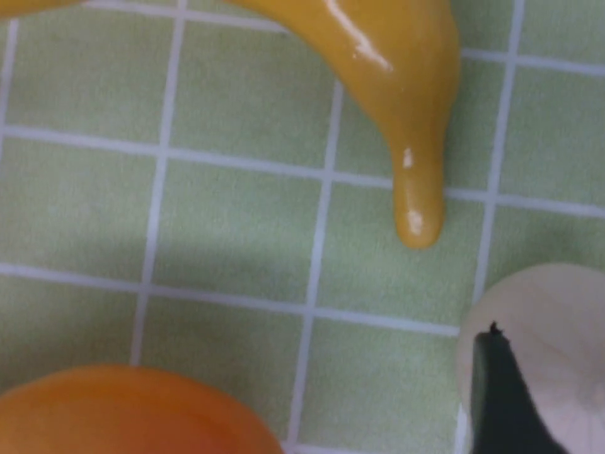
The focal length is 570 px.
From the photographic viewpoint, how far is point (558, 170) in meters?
0.165

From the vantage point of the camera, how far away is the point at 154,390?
132 mm

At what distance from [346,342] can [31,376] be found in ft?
0.313

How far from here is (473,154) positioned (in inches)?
6.60

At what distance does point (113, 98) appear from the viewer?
0.179m

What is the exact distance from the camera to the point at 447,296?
0.550 feet

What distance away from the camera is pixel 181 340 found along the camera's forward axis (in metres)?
0.176

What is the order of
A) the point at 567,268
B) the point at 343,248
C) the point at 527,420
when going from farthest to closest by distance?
1. the point at 343,248
2. the point at 567,268
3. the point at 527,420

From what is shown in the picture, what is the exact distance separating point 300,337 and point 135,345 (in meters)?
0.050

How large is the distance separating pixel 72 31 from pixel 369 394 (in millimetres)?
141

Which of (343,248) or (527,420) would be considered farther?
(343,248)

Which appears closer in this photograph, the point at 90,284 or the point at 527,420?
the point at 527,420

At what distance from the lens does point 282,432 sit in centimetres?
17.2

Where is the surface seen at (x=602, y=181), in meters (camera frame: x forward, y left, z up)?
(0.163, -0.089, 0.013)

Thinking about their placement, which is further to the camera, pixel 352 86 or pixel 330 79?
pixel 330 79

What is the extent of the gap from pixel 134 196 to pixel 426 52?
9.5 cm

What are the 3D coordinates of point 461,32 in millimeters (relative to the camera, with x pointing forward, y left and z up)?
(169, -47, 58)

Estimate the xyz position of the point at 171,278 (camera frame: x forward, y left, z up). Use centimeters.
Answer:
(17.6, 3.9, -1.6)

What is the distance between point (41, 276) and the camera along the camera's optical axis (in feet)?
0.593

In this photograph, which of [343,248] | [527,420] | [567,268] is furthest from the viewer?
[343,248]

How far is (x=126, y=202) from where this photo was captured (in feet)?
0.585

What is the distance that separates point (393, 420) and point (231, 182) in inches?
3.40

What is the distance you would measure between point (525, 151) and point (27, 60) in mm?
152
